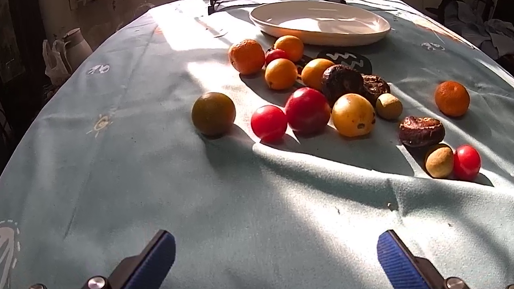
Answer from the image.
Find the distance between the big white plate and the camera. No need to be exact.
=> The distance from the camera to the big white plate is 434 millimetres.
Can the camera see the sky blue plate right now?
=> no
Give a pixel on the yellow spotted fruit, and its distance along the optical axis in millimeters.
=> (352, 115), 194 millimetres
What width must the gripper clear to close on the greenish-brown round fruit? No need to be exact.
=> In reality, the greenish-brown round fruit is 38 millimetres wide.
